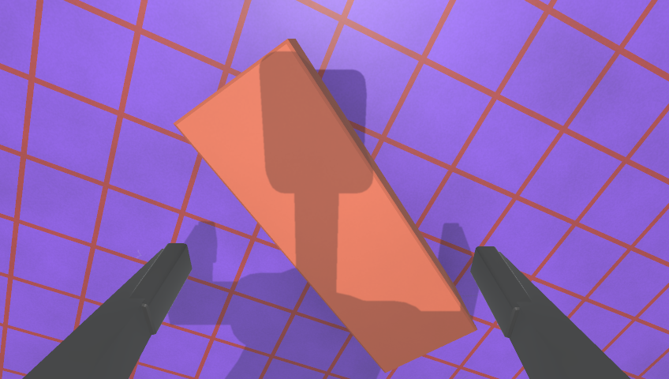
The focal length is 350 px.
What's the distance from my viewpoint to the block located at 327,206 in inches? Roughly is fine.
approx. 5 inches
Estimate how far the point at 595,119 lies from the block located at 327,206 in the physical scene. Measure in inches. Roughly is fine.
approx. 4 inches
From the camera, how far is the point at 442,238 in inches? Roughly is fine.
approx. 6 inches
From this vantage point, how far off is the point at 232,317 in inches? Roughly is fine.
approx. 7 inches
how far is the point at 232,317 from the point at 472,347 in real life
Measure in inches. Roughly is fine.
approx. 5 inches
